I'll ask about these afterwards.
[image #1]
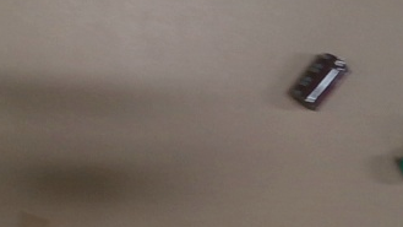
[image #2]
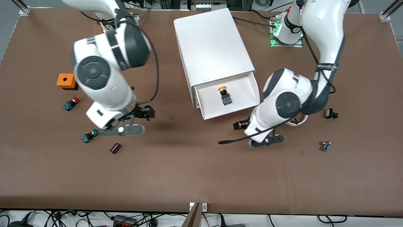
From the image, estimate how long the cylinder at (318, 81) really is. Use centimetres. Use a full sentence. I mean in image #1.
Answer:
Physically, the cylinder at (318, 81) is about 5.5 cm in length.
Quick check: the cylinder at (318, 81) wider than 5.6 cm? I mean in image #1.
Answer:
No.
